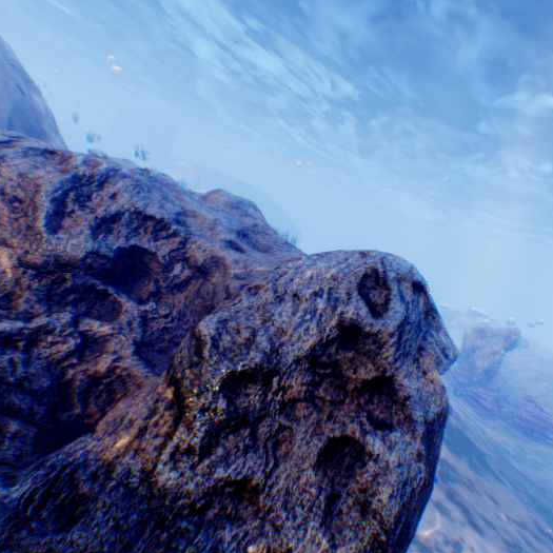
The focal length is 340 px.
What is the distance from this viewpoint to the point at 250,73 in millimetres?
23562

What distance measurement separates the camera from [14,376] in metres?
2.03

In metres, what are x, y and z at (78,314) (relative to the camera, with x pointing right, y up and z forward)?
(-1.52, -0.29, 2.73)

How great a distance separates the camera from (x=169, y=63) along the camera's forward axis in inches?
1108

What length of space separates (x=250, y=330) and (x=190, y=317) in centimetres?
144

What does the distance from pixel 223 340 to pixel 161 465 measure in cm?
63

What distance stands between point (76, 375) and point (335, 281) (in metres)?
1.81

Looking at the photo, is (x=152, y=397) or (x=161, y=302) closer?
(x=152, y=397)

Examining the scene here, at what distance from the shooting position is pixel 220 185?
1525 inches

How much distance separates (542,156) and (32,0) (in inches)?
1472

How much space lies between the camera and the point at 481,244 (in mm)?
59008

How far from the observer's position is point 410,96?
1806 centimetres

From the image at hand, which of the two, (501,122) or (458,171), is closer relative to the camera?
(501,122)

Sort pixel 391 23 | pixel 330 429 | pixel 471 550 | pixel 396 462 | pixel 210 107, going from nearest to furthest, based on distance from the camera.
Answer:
pixel 396 462
pixel 330 429
pixel 471 550
pixel 391 23
pixel 210 107

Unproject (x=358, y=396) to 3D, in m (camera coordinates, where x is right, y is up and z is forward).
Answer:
(0.50, -0.72, 2.01)

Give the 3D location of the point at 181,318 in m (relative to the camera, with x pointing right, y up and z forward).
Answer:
(-0.86, -0.38, 3.19)

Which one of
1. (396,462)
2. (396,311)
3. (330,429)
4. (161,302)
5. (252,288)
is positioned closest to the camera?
(396,462)

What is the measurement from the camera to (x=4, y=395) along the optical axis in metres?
1.99

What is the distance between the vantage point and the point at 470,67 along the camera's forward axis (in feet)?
45.3

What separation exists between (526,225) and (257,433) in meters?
43.7

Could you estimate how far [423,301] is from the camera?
7.87 feet

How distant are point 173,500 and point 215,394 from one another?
47 cm

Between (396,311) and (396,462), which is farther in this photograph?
(396,311)
